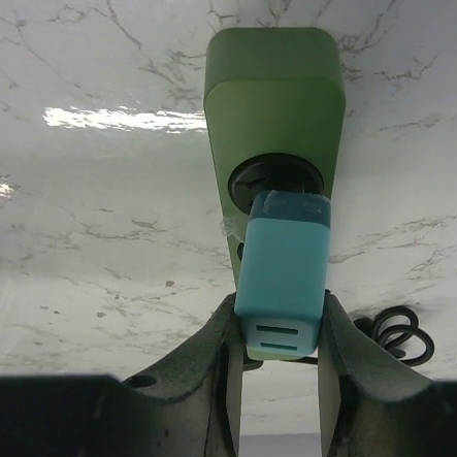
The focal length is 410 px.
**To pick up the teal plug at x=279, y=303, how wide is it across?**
Approx. 2.5 centimeters

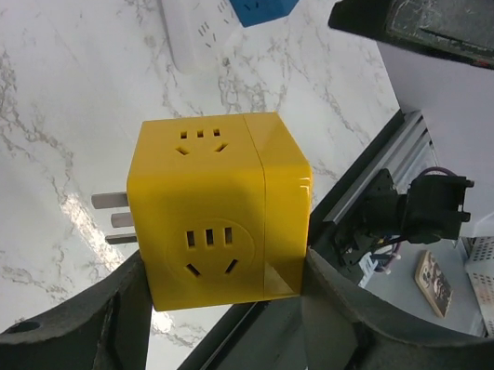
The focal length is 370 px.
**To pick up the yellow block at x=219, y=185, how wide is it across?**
Approx. 5.5 centimeters

